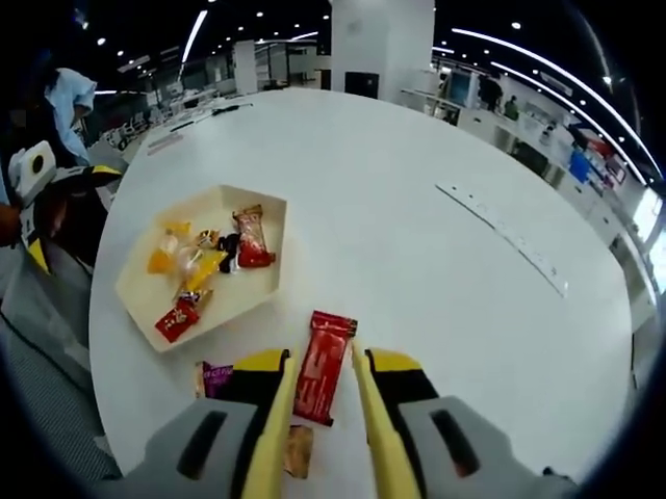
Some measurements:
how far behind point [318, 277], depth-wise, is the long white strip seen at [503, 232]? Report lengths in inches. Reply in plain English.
From the viewpoint, the long white strip seen at [503, 232] is farther than point [318, 277] by approximately 2.0 inches.
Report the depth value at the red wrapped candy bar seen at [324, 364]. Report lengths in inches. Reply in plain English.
In camera coordinates, the red wrapped candy bar seen at [324, 364] has a depth of 5.6 inches.
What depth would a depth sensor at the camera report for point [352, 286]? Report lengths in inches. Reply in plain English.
Measured from the camera, point [352, 286] is 7.9 inches away.
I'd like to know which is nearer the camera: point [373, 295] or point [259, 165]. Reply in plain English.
Checking point [373, 295] against point [259, 165], the one with less depth is point [373, 295].
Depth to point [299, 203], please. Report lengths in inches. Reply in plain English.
Measured from the camera, point [299, 203] is 11.2 inches away.
